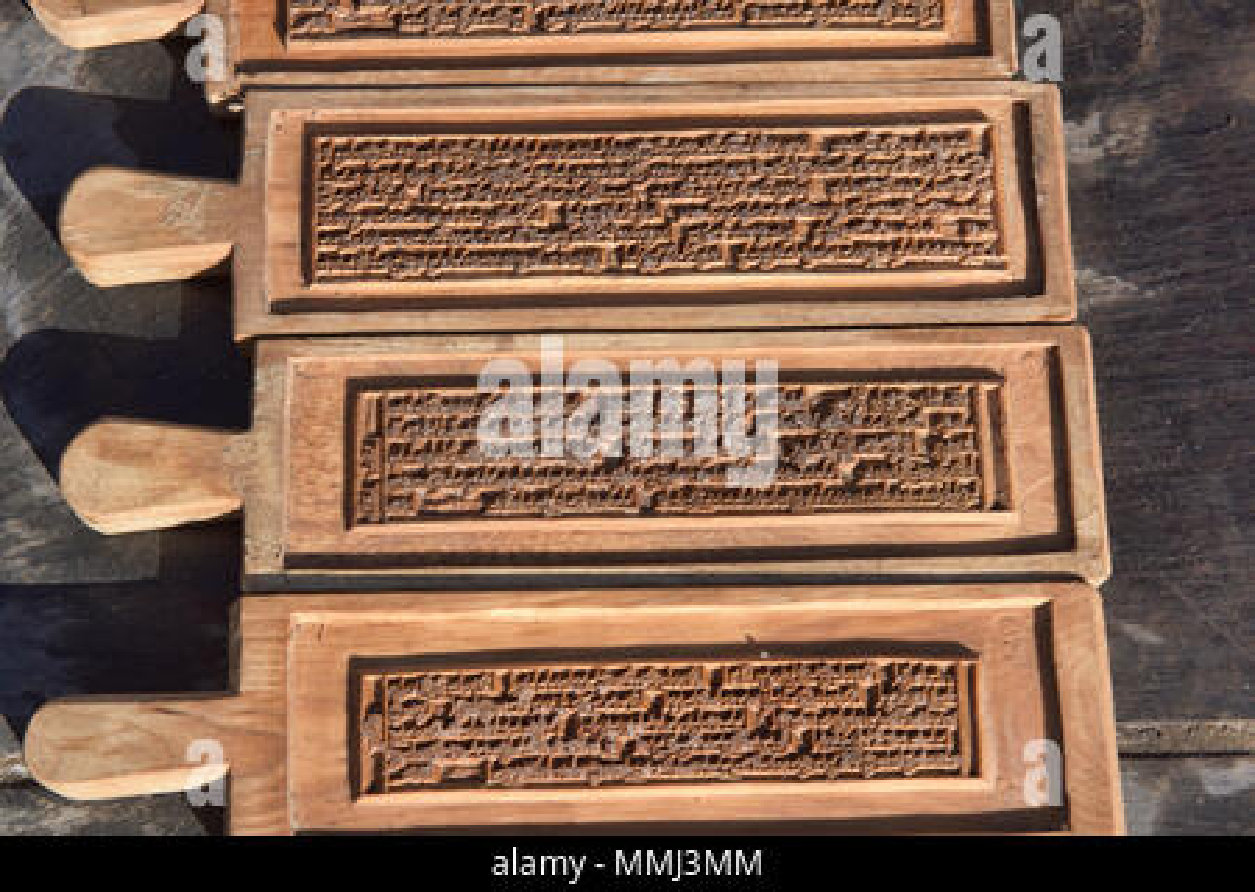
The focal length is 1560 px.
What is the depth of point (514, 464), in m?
0.546
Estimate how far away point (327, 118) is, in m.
0.564
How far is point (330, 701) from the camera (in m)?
0.533
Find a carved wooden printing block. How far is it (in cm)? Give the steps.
Pixel: (631, 709)
Edge pixels: (29, 734), (1108, 701)
Span in pixels = sqrt((1108 - 29)^2 + (734 - 701)^2) = 1080 px
Physical span: about 37.2 cm
Depth = focal length * physical span / span in pixels = 1560 * 37.2 / 1080 = 53.7 cm
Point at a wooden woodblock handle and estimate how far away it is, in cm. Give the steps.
Pixel: (135, 745)
Edge pixels: (26, 754), (246, 734)
Span in pixels = sqrt((246 - 26)^2 + (754 - 734)^2) = 221 px
Physical span: about 7.5 cm
Depth = focal length * physical span / span in pixels = 1560 * 7.5 / 221 = 52.9 cm
